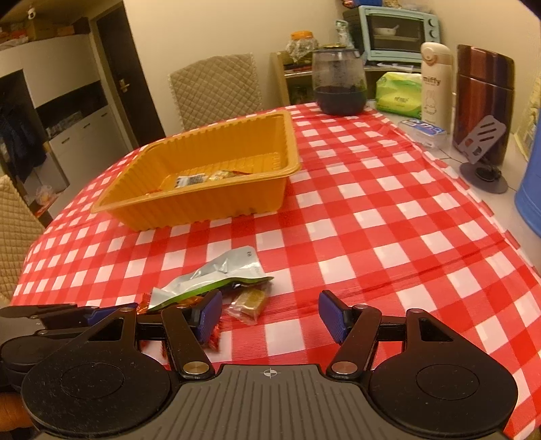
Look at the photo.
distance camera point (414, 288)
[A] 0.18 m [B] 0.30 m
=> [A] 0.18 m
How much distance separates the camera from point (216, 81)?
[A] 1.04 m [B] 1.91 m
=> [A] 1.04 m
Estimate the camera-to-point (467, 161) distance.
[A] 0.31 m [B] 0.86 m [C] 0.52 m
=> [A] 0.31 m
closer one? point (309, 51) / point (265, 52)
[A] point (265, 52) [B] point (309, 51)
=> [B] point (309, 51)
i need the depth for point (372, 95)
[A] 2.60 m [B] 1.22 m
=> [B] 1.22 m
